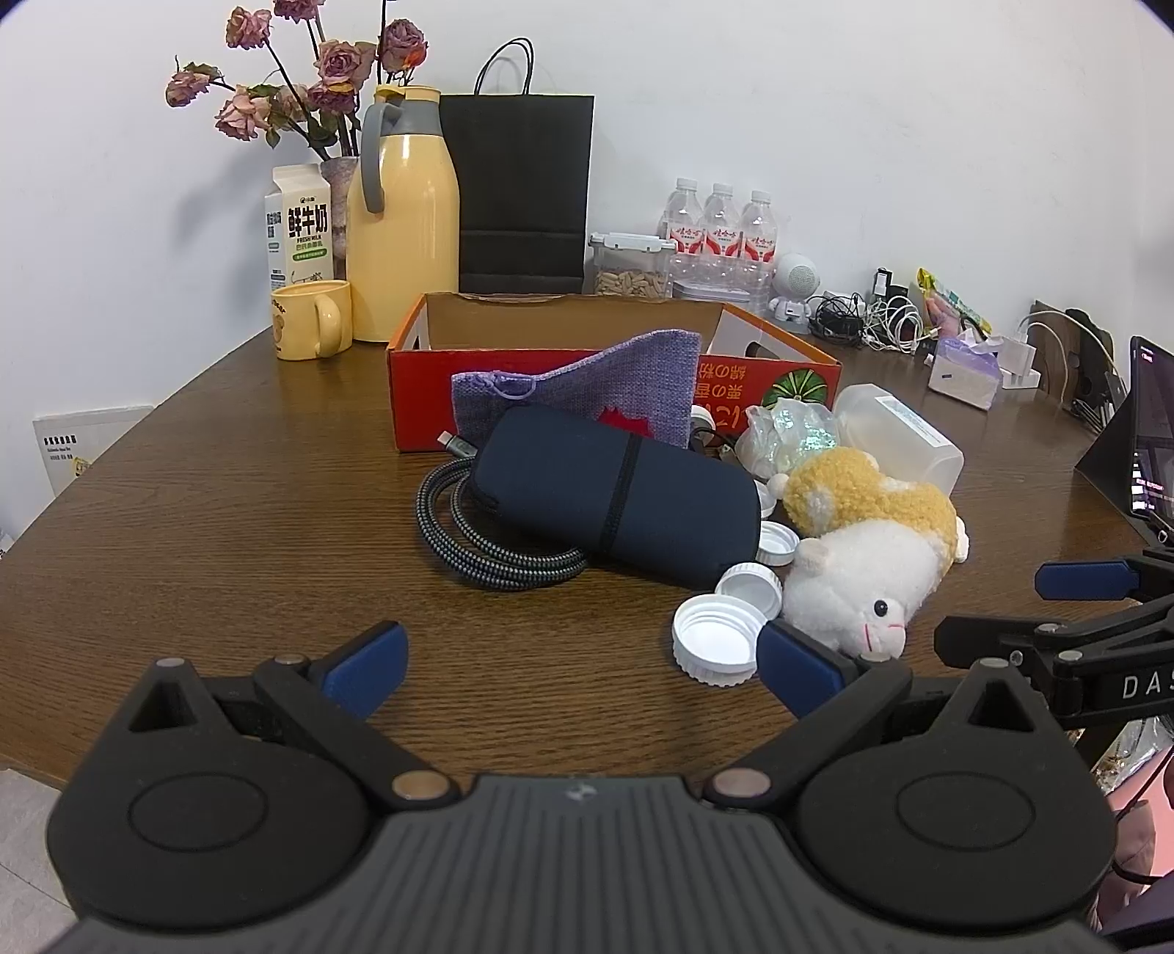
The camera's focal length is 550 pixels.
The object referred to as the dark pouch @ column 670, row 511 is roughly 5.5 inches long.
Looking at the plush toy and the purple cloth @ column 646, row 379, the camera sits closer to the plush toy.
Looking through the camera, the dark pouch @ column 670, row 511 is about 9.9 inches away.
